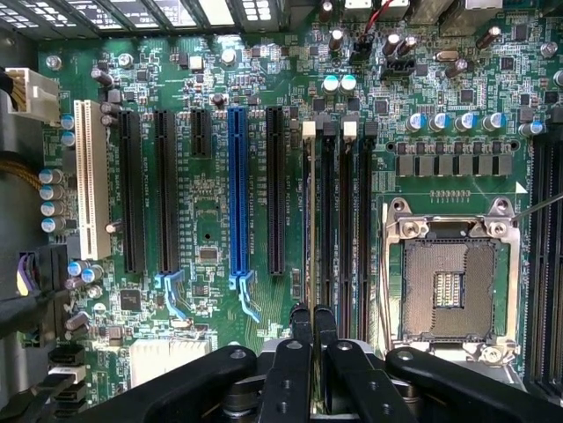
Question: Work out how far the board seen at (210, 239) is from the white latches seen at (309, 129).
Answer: roughly 8.2 cm

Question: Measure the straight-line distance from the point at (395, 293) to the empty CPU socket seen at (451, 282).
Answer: Looks like 3.2 cm.

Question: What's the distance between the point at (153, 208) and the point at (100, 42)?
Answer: Approximately 9.8 cm.

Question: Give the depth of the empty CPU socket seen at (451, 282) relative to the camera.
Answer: Depth: 19.2 cm.

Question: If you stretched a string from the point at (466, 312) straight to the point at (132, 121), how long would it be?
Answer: Around 21.3 cm, point to point.

